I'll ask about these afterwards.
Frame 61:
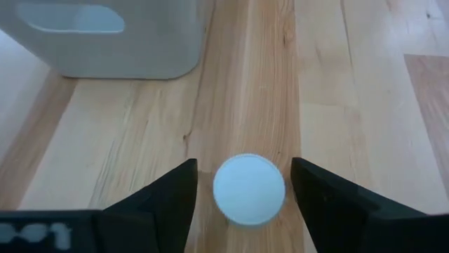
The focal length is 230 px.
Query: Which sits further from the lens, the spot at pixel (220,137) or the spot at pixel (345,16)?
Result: The spot at pixel (345,16).
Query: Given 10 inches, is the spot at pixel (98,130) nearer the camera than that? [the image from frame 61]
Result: Yes.
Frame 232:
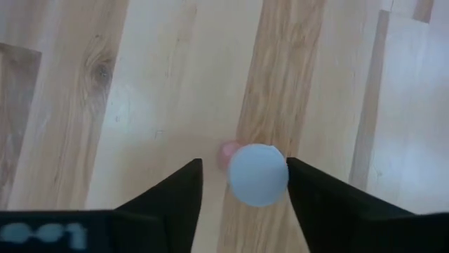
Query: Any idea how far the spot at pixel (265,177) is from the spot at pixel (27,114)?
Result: 6.1 inches.
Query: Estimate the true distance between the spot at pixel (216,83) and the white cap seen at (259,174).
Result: 3.2 inches.
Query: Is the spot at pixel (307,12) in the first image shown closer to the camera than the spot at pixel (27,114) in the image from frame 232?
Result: No.
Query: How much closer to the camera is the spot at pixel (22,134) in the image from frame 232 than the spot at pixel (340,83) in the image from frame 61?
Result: 1.6 inches.
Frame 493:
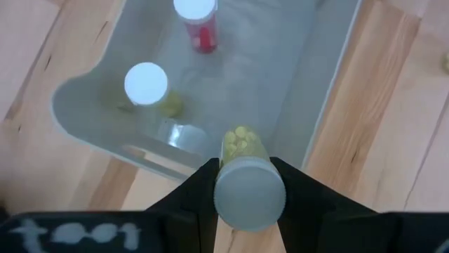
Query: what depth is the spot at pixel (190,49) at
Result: 8.4 inches.
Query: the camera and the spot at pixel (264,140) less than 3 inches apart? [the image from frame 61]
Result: No.
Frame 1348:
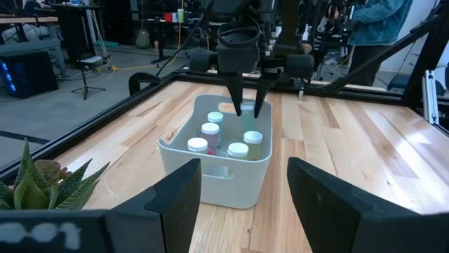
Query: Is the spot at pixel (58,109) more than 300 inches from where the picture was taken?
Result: No.
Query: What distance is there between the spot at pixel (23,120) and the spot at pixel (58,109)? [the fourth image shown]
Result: 14.1 inches.
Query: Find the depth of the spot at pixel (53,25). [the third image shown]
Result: 8.6 inches.
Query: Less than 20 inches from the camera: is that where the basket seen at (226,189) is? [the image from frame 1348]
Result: Yes.
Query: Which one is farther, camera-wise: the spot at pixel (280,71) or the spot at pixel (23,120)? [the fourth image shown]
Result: The spot at pixel (23,120).
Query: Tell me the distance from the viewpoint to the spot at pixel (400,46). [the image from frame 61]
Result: 8.0 inches.
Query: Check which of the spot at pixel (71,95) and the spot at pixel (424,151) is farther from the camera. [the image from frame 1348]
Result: The spot at pixel (71,95).
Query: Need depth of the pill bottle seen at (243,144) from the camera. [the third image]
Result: 4.2 inches.
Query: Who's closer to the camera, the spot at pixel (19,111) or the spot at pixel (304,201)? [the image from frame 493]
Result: The spot at pixel (304,201).
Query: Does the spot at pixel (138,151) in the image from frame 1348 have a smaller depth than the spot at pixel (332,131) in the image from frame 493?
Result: No.
